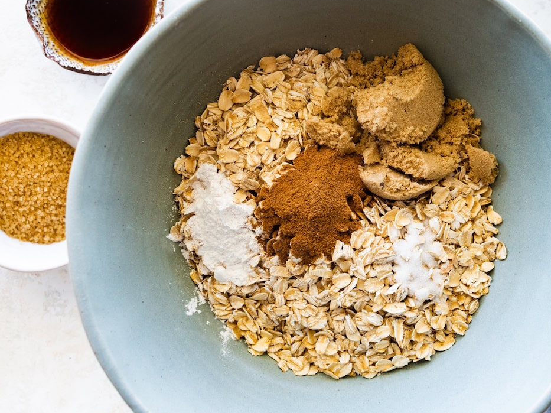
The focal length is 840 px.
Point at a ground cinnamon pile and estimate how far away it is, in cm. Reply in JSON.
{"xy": [311, 205], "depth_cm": 40.2}
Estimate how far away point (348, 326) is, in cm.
41.9
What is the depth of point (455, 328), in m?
0.423
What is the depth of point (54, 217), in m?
0.458
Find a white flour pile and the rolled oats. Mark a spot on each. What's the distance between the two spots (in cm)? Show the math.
White flour pile: pixel (219, 228), depth ≈ 41.2 cm
Rolled oats: pixel (357, 270), depth ≈ 41.2 cm
Offset in the image plane ≈ 7.0 cm
Depth offset = 41.2 - 41.2 = 0.0 cm
Distance = sqrt(offset in the image plane^2 + depth offset^2) = sqrt(7.0^2 + 0.0^2) = 7.0 cm
